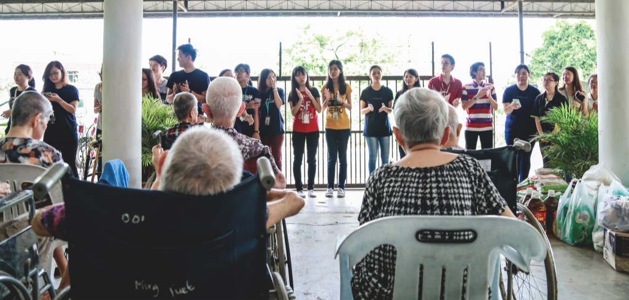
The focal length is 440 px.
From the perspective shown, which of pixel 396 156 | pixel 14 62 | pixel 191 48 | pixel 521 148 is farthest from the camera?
pixel 14 62

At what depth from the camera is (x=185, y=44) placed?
4599mm

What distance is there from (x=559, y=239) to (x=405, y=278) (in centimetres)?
322

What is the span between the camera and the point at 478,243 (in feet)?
3.91

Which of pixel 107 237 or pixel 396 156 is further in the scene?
pixel 396 156

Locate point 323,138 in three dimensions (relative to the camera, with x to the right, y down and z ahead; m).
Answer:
(0.14, -0.18, 7.20)

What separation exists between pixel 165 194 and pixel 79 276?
1.14 ft

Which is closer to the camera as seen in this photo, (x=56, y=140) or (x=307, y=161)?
(x=56, y=140)

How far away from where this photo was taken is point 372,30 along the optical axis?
2232 cm

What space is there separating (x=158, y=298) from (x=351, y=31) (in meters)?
21.9

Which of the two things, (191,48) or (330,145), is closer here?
(191,48)

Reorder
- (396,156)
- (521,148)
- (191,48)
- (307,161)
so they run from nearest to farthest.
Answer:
1. (521,148)
2. (191,48)
3. (307,161)
4. (396,156)

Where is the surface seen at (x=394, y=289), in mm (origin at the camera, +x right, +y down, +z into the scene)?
(222, 385, 1222)

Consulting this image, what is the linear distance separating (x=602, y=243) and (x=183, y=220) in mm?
3394

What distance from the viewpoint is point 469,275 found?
122cm

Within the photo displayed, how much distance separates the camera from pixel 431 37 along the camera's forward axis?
18897mm

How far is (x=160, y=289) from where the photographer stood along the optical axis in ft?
3.83

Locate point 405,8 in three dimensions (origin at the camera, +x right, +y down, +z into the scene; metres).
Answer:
(2.51, -3.89, 12.15)

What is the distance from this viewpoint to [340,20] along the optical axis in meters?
21.6

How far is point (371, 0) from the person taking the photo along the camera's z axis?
11.8 meters

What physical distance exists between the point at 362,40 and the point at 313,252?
1986 cm

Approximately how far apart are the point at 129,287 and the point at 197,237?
228mm

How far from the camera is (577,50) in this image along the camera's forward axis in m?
22.5
